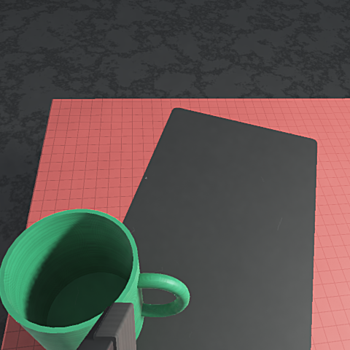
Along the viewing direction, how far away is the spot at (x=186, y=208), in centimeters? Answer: 39.0
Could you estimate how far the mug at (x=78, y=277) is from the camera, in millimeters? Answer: 335
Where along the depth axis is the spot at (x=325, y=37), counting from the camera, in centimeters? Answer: 198.9
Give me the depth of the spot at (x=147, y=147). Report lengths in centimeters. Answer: 44.4
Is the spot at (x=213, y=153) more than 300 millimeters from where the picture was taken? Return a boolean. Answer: True
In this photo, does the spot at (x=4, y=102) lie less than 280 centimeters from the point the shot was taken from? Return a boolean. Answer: True
